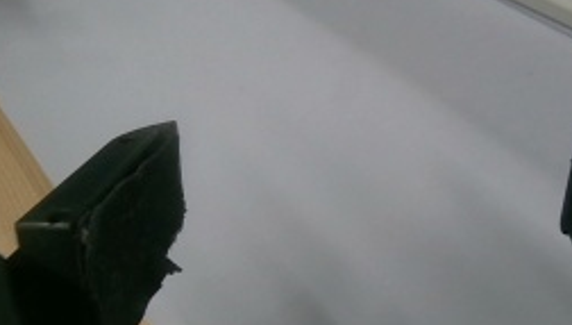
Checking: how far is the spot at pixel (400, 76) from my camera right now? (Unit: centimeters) about 22.9 centimeters
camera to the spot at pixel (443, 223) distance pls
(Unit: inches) about 7.2 inches
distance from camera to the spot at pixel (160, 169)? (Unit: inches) about 3.5 inches
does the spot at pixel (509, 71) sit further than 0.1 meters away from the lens yes
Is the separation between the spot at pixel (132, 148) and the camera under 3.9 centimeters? no
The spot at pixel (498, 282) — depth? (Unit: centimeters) about 16.8 centimeters
